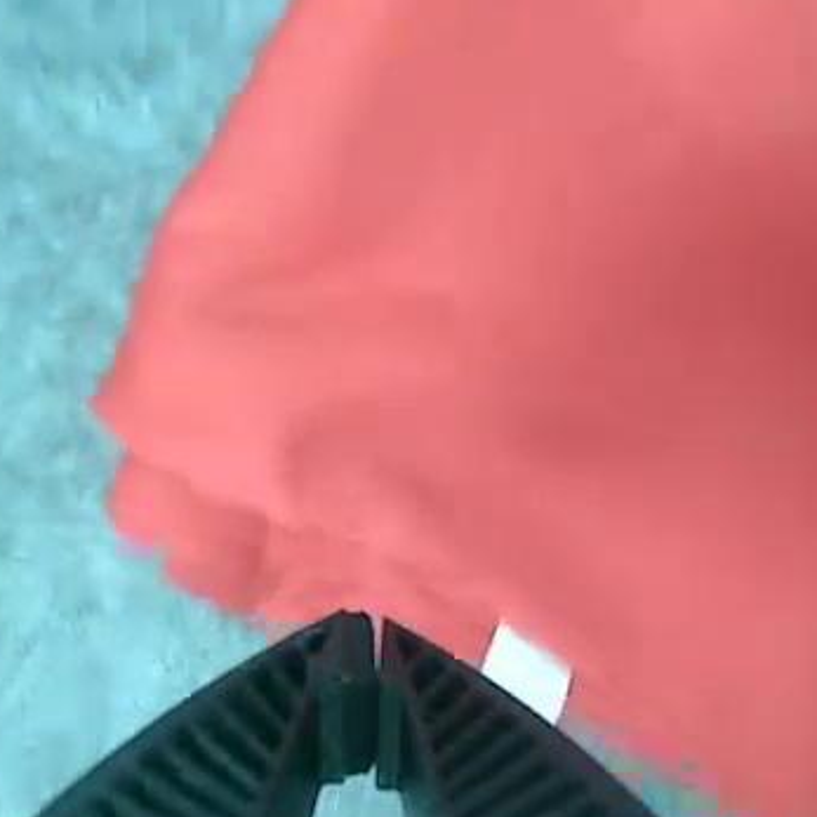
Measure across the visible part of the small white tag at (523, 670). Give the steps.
Physical size ≈ 1.7 cm
Endpoints: (491, 649), (565, 699)
Apparent size = √((565 − 491)² + (699 − 649)²) = 89 px
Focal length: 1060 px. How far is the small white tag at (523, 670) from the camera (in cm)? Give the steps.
Depth = focal length × physical size ÷ apparent size = 1060 × 1.7 ÷ 89 = 20.2 cm
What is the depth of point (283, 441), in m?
0.18
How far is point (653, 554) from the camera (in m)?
0.19
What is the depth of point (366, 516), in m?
0.19
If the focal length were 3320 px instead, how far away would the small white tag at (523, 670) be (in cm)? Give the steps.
Depth = focal length × physical size ÷ apparent size = 3320 × 1.7 ÷ 89 = 63.4 cm
